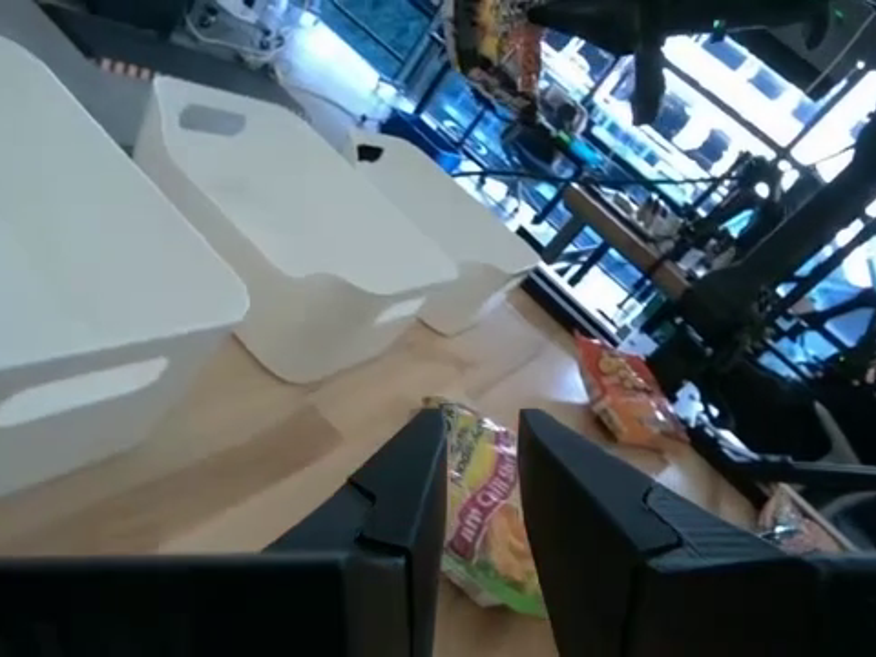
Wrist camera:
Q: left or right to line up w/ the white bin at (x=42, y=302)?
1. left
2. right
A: 1. left
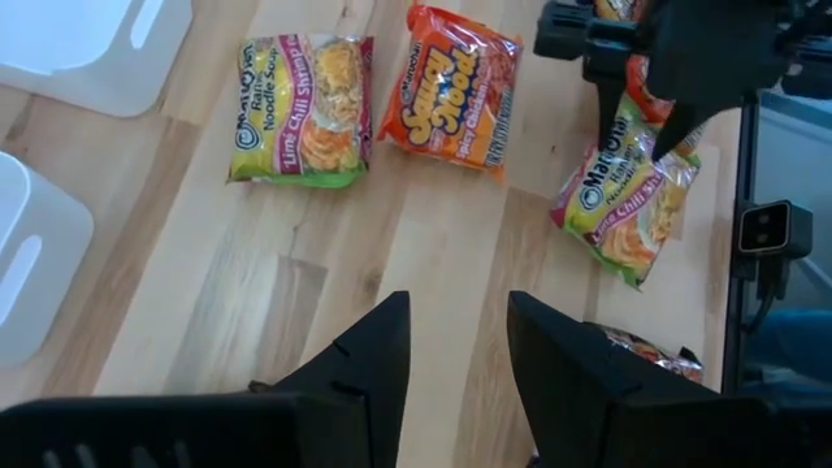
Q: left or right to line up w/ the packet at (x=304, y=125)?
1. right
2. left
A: 2. left
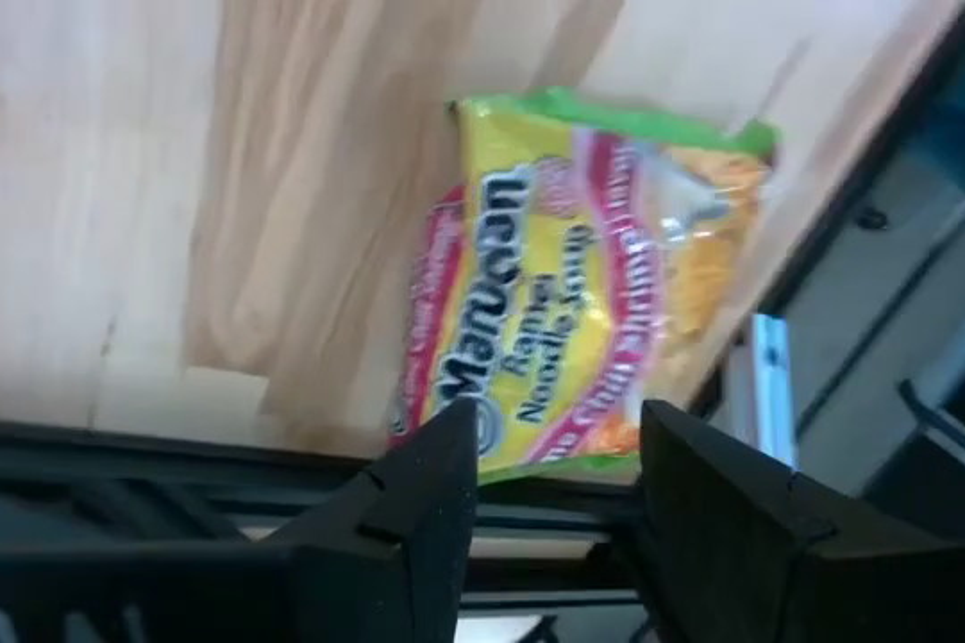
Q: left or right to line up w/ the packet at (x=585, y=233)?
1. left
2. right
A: 2. right
